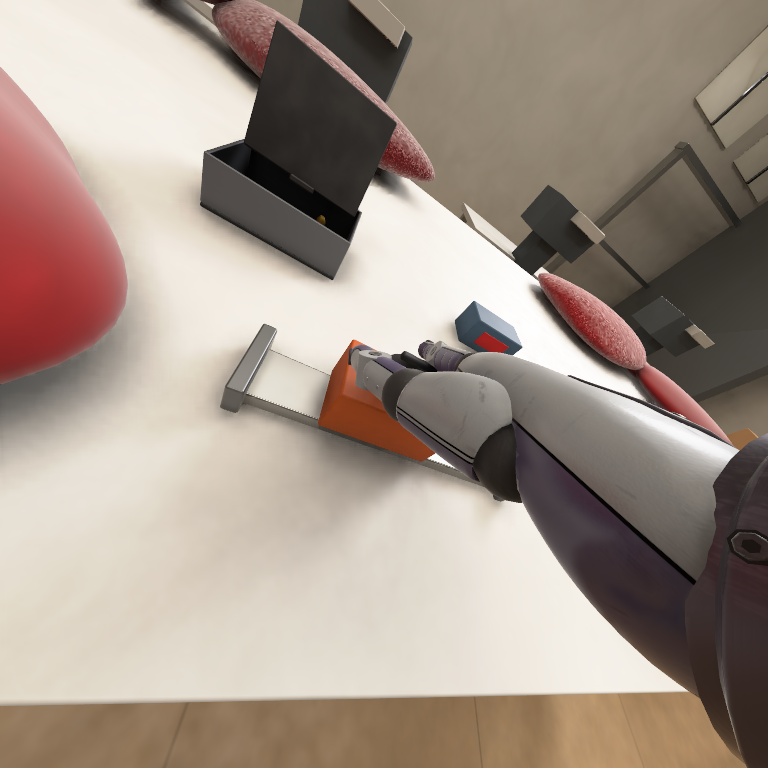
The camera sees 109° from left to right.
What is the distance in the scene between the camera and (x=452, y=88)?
262.5 centimetres

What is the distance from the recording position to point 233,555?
148 millimetres

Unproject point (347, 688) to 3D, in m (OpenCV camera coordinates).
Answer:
(-0.019, 0.160, 0.142)

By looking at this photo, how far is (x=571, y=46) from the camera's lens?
2.398 m

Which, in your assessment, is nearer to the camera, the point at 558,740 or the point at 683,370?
the point at 558,740

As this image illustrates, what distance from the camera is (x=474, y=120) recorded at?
2.778 m

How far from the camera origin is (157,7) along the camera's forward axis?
23.90 inches

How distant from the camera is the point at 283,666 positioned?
0.441ft

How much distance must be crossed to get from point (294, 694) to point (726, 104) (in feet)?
16.383

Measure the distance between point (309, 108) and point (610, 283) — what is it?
509.1 cm

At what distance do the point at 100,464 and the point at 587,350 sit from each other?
1223 millimetres

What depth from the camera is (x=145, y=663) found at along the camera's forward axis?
114 millimetres

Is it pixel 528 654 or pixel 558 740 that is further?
pixel 558 740

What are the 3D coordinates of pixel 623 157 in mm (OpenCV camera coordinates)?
(2586, -2445, 2918)

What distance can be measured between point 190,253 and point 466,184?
3846mm

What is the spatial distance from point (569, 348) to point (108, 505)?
102.2cm

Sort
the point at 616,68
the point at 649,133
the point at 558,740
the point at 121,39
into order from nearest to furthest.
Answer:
1. the point at 121,39
2. the point at 558,740
3. the point at 616,68
4. the point at 649,133

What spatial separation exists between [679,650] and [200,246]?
36.2cm

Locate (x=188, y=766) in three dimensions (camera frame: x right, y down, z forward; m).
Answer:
(-0.420, 0.822, 0.581)

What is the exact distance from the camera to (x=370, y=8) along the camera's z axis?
106.4cm

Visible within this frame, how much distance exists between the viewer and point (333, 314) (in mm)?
315

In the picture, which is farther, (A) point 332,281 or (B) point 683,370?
(B) point 683,370

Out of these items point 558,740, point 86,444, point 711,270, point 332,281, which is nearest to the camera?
point 86,444
